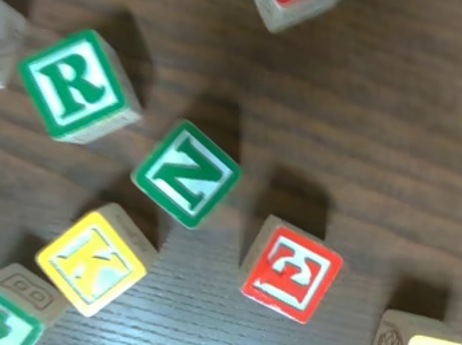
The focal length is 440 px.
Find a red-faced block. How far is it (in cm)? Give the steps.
Position in the image: (289, 266)
Edge pixels: (268, 306), (308, 234)
Size in the image = sqrt((308 - 268)^2 + (306 - 234)^2) = 82 px
Real size: about 3.2 cm
Depth = focal length * real size / size in the image = 440 * 3.2 / 82 = 17.2 cm
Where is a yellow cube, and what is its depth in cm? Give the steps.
Position in the image: (97, 260)
Edge pixels: (60, 289), (137, 227)
Size in the image = sqrt((137 - 60)^2 + (289 - 227)^2) = 99 px
Real size: about 3.8 cm
Depth = focal length * real size / size in the image = 440 * 3.8 / 99 = 16.9 cm
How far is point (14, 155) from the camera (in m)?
0.182
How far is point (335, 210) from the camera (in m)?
0.192
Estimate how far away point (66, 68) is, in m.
0.149
